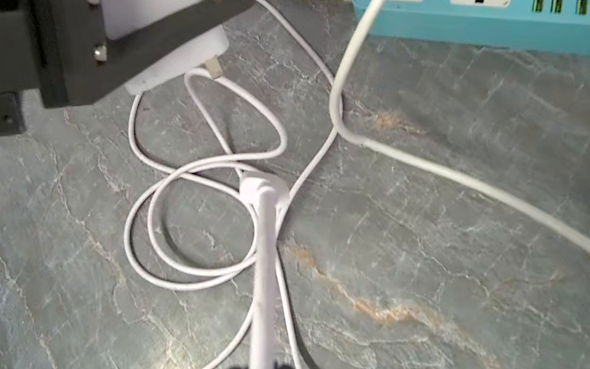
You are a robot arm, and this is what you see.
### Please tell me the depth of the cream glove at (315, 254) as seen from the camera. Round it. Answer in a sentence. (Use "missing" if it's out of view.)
missing

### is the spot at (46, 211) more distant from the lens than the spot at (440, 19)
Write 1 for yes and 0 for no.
1

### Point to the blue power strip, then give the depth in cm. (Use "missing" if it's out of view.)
(551, 22), 28 centimeters

